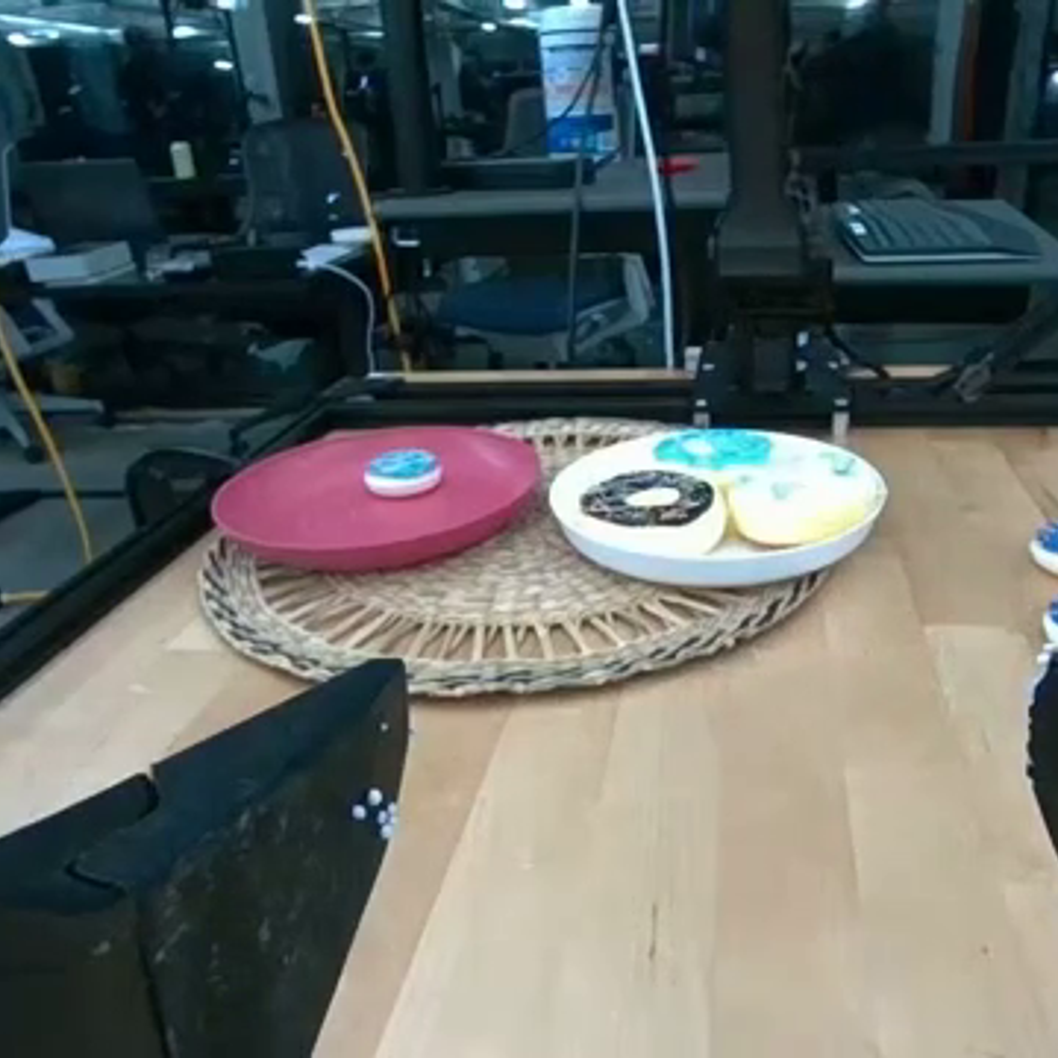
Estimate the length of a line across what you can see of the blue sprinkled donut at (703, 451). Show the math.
Real size ≈ 7.2 cm
Edge pixels: (656, 449), (771, 449)
Size in pixels = 771 − 656 = 115 px
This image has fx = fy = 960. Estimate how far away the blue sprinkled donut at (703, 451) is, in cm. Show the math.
Depth = focal length × real size ÷ size in pixels = 960 × 7.2 ÷ 115 = 60.1 cm
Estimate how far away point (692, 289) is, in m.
1.03
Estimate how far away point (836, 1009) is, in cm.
27.7
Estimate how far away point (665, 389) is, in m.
0.81
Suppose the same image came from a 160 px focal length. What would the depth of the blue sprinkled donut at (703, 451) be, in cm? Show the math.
Depth = focal length × real size ÷ size in pixels = 160 × 7.2 ÷ 115 = 10.0 cm
